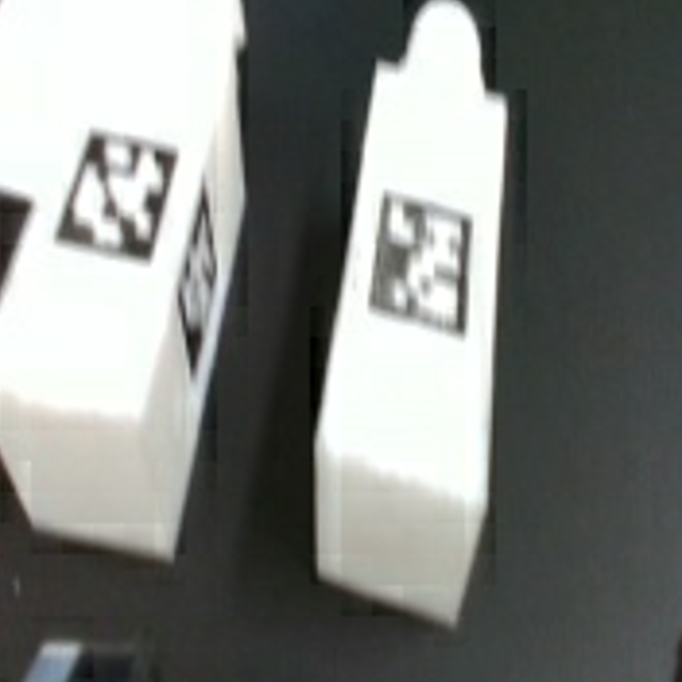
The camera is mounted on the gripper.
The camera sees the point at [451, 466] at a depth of 10.5 centimetres.
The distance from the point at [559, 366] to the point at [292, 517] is 7.0 centimetres.
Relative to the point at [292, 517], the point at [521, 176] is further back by 3.8 centimetres.
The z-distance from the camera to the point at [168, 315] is 11.7 centimetres.
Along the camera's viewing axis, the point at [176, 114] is 13.4 centimetres out.
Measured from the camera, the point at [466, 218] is 12.7 centimetres away.
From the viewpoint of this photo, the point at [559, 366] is 15.1 centimetres away.
